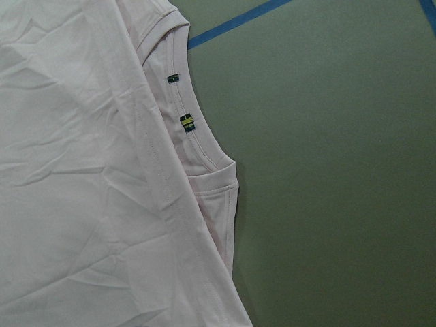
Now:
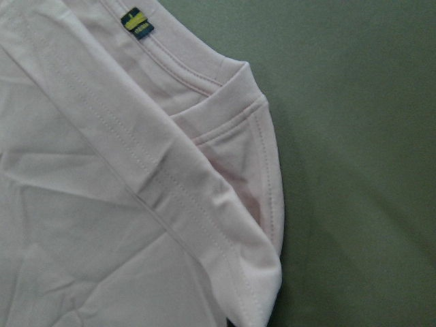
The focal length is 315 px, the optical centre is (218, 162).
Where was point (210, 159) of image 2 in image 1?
[200, 205]
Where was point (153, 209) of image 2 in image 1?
[165, 221]
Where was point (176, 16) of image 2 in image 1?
[208, 124]
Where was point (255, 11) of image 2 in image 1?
[248, 135]
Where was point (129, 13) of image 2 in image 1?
[185, 116]
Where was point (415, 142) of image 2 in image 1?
[308, 236]
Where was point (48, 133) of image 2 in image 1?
[128, 164]
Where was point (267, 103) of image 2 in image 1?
[237, 186]
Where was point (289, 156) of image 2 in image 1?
[240, 219]
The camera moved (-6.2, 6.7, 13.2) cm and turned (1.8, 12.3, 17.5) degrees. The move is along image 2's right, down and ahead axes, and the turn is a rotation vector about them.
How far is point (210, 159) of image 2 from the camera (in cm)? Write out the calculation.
Same point in image 1: (200, 205)
Lens distortion: small
With the camera's turn undone = (200, 205) rotated by (-1.8, -12.3, -17.5) degrees = (147, 231)
Disparity in y = 231 − 159 = 72 px
Pixels from centre = 231 − 162 = 69 px
Depth = (focal length × move down − pixels from centre × move ahead) ÷ disparity = (315 × 6.7 − 69 × 13.2) ÷ 72 = (2110.5 − 910.8) ÷ 72 = 1199.7 ÷ 72 = 16.7 cm
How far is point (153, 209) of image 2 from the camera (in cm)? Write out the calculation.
Same point in image 1: (165, 221)
Lens distortion: small
With the camera's turn undone = (165, 221) rotated by (-1.8, -12.3, -17.5) degrees = (116, 260)
Disparity in y = 260 − 209 = 51 px
Pixels from centre = 260 − 162 = 98 px
Depth = (focal length × move down − pixels from centre × move ahead) ÷ disparity = (315 × 6.7 − 98 × 13.2) ÷ 51 = (2110.5 − 1293.6) ÷ 51 = 816.9 ÷ 51 = 16.0 cm
